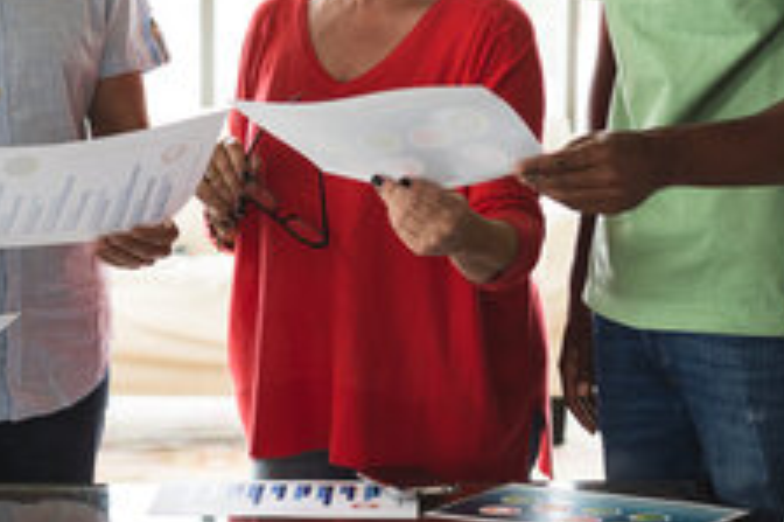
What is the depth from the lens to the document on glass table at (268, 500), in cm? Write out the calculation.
Edge pixels: (151, 498), (419, 498)
Actual span across the line of sight ≈ 26.6 cm
Span in pixels = 419 - 151 = 268 px
Focal length ≈ 1800 px
Distance = focal length * actual span / span in pixels = 1800 * 26.6 / 268 = 178.7 cm
